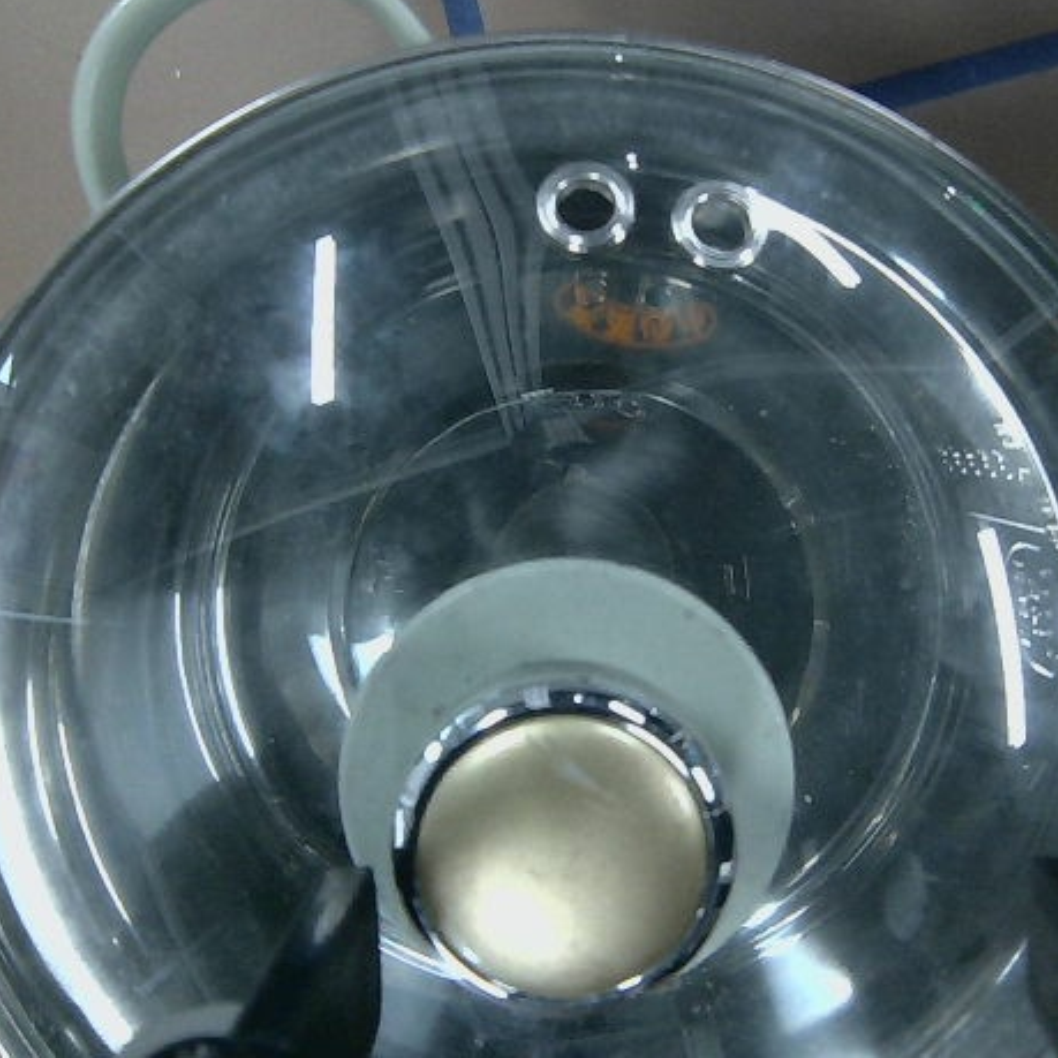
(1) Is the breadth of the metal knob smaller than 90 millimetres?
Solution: Yes
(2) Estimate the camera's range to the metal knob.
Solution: 138 millimetres from the camera.
